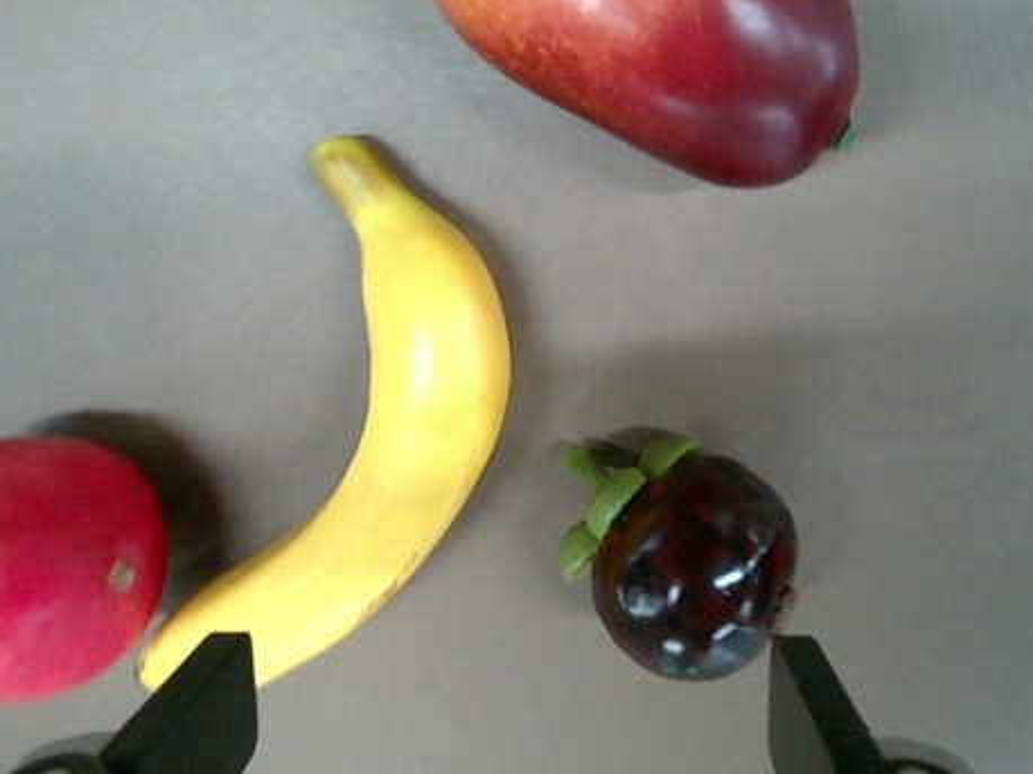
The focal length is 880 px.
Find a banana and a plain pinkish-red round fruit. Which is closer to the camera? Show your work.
Banana: at (301, 594), depth ≈ 25.3 cm
Plain pinkish-red round fruit: at (10, 567), depth ≈ 23.0 cm
Compare the depths: 23.0 < 25.3
Closer: plain pinkish-red round fruit
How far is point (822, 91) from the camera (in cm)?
19.5
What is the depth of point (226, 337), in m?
0.273
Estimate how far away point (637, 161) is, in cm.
24.7
